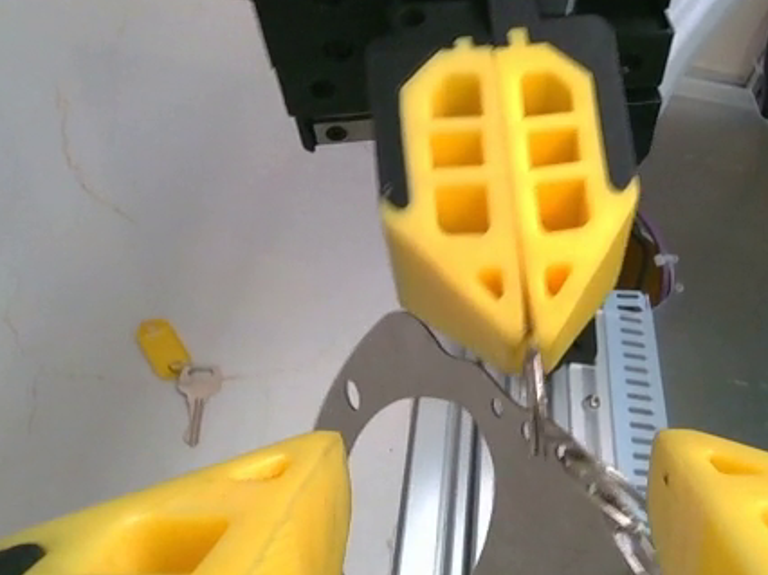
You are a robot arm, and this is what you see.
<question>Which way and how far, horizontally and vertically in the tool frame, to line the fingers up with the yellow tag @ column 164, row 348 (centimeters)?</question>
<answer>It's 21.1 cm left and 20.8 cm down.</answer>
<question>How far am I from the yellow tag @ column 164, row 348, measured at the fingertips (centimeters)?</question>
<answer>Distance is 41.9 cm.</answer>
